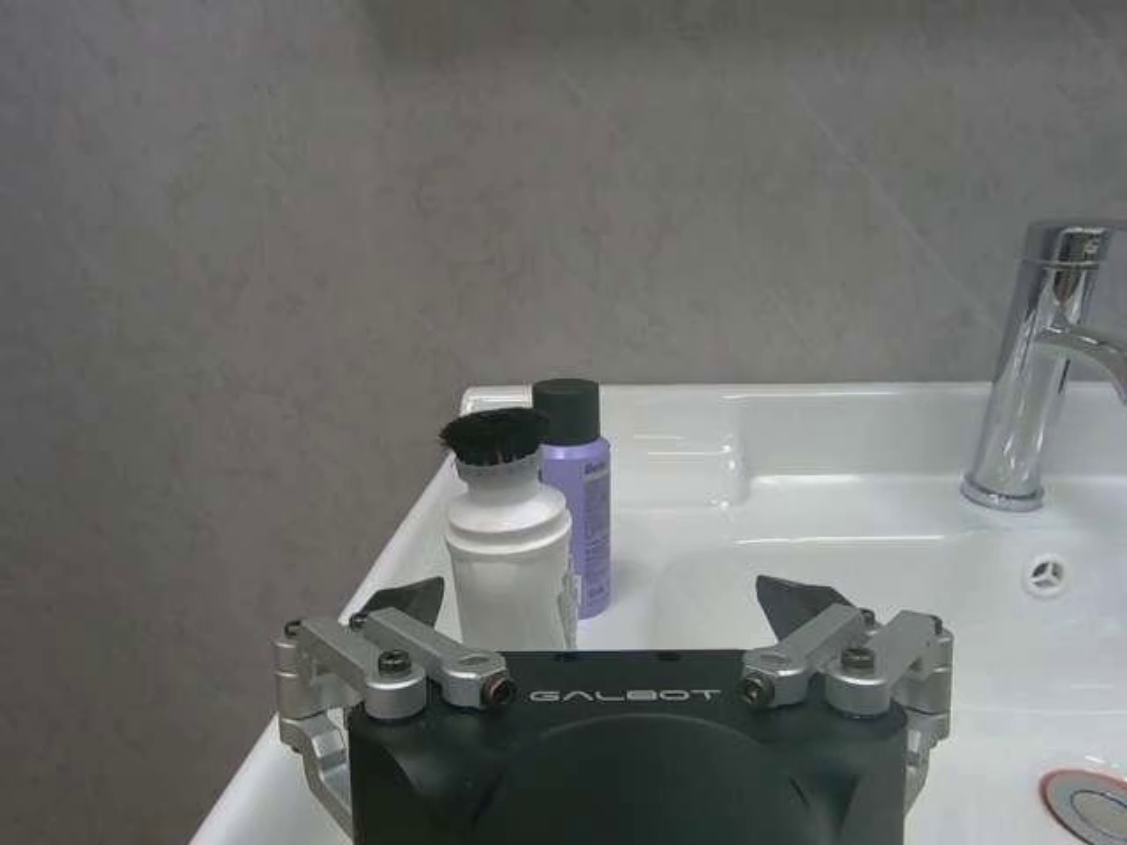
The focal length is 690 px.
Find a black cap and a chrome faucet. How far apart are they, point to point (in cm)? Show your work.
Black cap: at (567, 412), depth ~ 32.4 cm
Chrome faucet: at (1039, 372), depth ~ 42.8 cm
Difference across the image ~ 29.8 cm
Depth difference = 42.8 - 32.4 = 10.4 cm
Straight-line distance = sqrt(difference across the image**2 + depth difference**2) = sqrt(29.8**2 + 10.4**2) = 31.6 cm
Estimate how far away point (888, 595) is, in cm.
43.0
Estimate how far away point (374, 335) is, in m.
0.539
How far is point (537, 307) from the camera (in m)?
0.522
